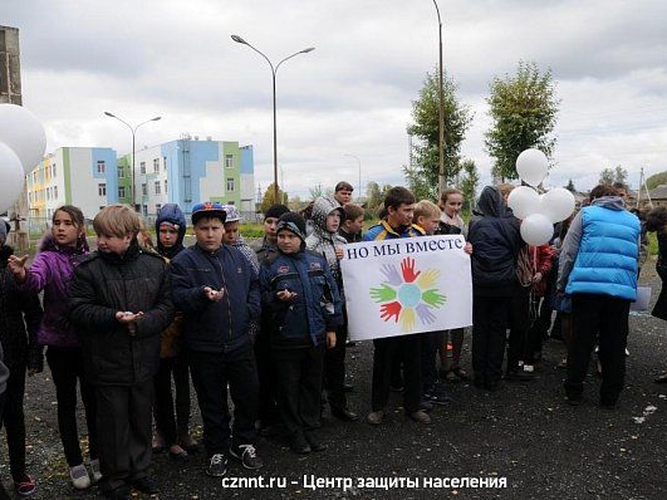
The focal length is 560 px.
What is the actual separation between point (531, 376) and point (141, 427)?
415 cm

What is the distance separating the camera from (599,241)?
502cm

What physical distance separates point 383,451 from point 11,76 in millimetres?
28797

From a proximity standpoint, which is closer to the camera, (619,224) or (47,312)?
(47,312)

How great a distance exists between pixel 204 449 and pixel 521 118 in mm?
20203

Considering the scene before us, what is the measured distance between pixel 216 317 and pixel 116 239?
879mm

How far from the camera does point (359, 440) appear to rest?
4.55 meters

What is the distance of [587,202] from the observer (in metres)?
6.26

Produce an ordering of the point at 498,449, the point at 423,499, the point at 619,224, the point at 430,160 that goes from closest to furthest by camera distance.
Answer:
the point at 423,499 → the point at 498,449 → the point at 619,224 → the point at 430,160

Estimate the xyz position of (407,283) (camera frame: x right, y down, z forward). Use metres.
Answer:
(0.68, 0.31, 5.14)

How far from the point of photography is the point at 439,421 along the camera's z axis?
4.92 meters

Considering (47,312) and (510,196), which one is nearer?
(47,312)

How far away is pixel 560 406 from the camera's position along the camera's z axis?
519 cm

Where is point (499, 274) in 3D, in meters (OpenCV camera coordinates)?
(1.64, 0.24, 5.49)

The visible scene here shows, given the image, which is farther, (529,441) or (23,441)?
(529,441)

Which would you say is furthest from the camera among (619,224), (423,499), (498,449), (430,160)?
(430,160)

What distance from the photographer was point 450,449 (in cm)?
432

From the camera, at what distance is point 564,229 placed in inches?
271

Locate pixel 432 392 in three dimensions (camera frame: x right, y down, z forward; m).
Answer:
(0.97, 1.39, 5.41)

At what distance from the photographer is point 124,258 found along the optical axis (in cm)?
365

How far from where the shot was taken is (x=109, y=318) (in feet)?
11.3

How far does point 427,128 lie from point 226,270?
71.3 ft

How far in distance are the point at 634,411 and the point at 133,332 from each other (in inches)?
172
